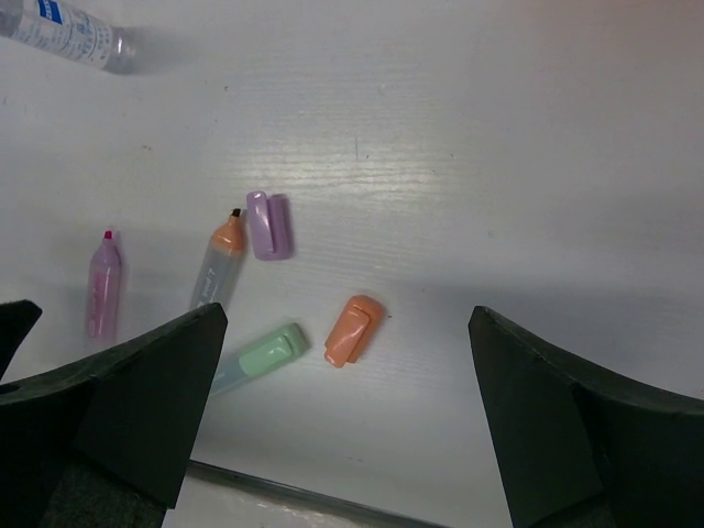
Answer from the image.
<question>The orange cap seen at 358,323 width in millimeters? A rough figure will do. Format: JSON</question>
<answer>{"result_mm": 23}</answer>
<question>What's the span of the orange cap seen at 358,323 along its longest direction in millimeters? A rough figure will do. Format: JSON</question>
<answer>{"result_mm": 49}</answer>
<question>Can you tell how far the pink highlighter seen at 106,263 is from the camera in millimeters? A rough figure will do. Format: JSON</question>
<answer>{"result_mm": 331}</answer>
